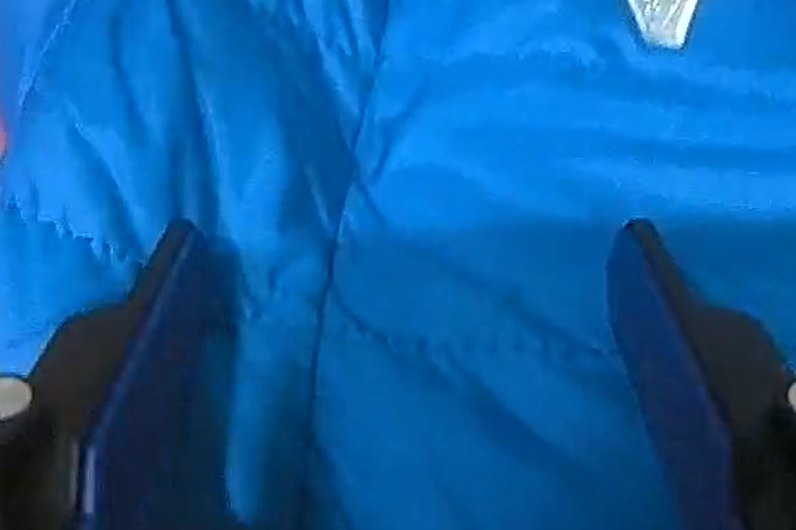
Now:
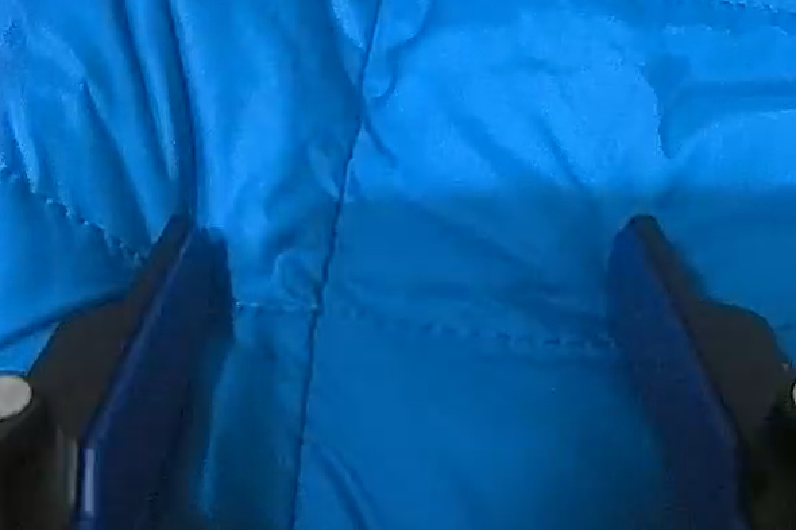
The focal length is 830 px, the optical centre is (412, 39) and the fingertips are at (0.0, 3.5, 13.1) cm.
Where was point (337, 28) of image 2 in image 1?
[335, 97]
